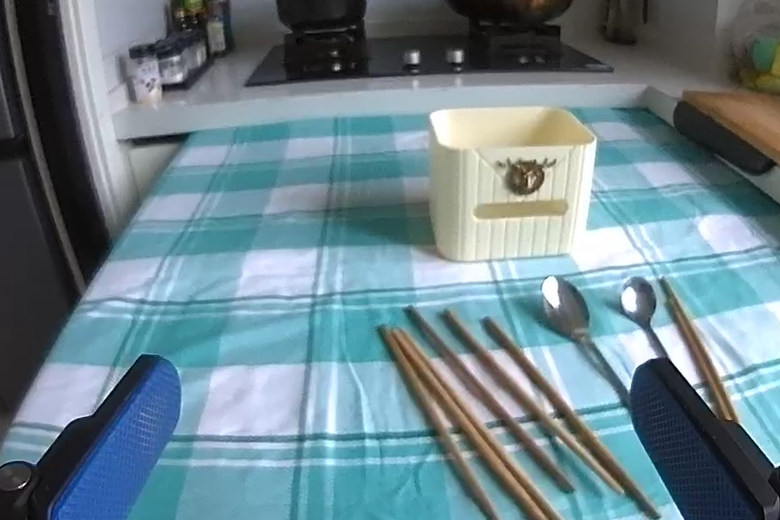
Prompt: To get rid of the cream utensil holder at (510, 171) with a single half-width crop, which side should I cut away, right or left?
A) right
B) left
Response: A)

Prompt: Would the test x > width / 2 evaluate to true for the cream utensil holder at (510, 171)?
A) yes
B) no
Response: A)

